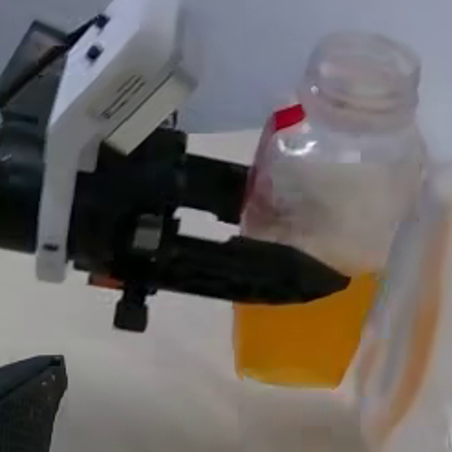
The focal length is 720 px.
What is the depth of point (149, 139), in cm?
25.6
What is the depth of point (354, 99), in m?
0.242
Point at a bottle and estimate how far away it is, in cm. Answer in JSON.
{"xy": [343, 152], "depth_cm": 24.8}
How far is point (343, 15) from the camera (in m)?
0.848
